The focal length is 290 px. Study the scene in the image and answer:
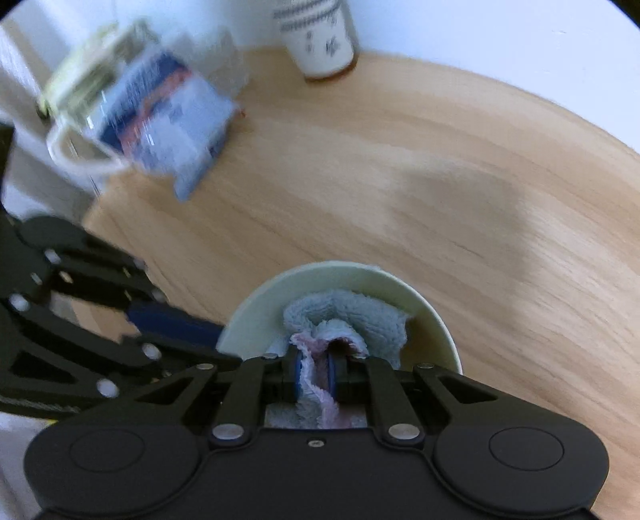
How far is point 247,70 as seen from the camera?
33.4 centimetres

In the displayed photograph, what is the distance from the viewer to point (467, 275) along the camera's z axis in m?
0.17

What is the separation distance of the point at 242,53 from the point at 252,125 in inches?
8.75

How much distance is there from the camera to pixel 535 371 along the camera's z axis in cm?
13.9

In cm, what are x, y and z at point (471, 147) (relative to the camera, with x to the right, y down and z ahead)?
(12.6, -10.1, 19.8)

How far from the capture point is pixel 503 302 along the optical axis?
0.528 ft

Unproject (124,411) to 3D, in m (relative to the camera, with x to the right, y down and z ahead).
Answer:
(-0.046, 0.033, 0.058)

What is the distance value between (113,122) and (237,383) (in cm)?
31.2

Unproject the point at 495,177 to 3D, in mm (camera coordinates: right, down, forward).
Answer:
(136, -73, 185)

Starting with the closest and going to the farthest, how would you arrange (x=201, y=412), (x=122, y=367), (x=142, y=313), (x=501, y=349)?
(x=201, y=412) → (x=122, y=367) → (x=142, y=313) → (x=501, y=349)

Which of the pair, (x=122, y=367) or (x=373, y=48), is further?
(x=373, y=48)

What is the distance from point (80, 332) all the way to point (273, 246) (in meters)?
0.17

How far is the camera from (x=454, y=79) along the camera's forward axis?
223 millimetres

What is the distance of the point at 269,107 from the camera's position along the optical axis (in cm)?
30.4

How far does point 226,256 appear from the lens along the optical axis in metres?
0.25

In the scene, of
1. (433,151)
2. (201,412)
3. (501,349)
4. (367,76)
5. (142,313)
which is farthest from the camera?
(367,76)

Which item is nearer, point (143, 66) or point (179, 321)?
point (179, 321)

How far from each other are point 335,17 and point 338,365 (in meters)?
0.31

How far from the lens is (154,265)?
0.957 ft

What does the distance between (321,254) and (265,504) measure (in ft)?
0.62

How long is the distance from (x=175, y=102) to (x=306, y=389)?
0.31 m

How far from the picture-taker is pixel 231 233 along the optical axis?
0.856 feet

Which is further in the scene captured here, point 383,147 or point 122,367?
point 383,147
